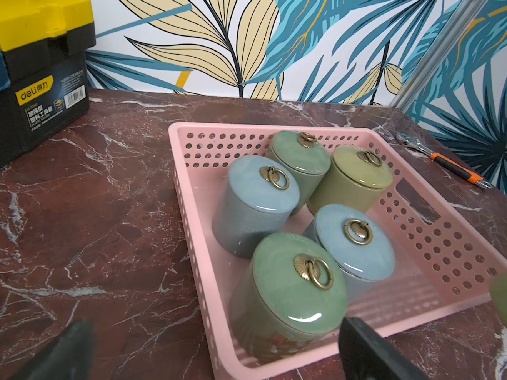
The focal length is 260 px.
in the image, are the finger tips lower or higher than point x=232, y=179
lower
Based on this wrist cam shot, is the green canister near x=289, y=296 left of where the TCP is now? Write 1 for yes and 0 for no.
0
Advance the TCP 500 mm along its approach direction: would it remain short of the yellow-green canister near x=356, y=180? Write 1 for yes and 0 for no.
0
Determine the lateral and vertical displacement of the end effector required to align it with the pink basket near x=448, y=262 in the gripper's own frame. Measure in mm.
right: 294 mm, then down: 144 mm
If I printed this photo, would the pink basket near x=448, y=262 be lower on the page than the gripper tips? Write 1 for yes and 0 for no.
0
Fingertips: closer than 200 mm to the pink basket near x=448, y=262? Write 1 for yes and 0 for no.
0
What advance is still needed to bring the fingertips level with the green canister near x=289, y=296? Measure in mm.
71 mm
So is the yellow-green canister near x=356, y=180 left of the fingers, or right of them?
right
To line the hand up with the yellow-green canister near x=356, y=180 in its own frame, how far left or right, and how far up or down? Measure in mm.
right: 172 mm, then down: 54 mm
